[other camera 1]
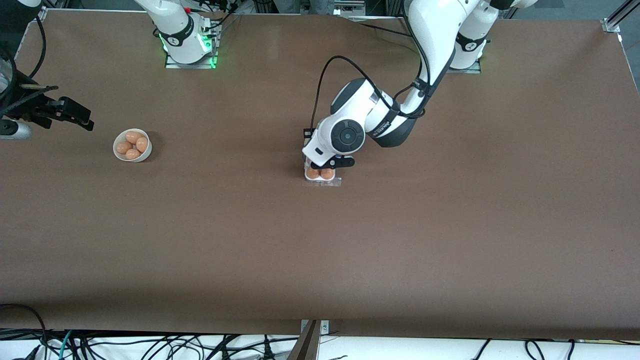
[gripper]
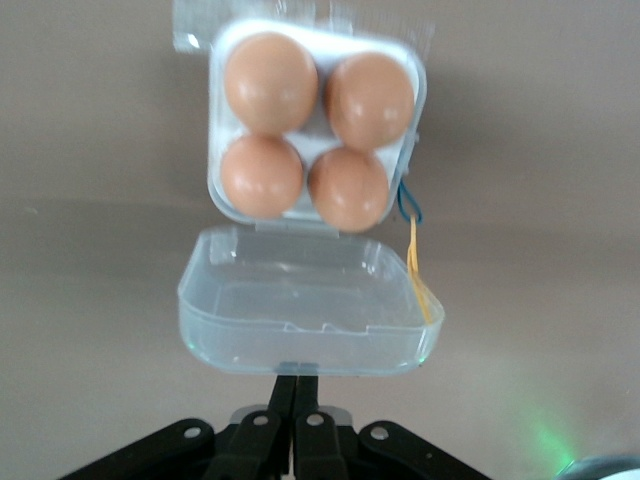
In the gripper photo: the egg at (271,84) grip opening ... 1.7 inches.
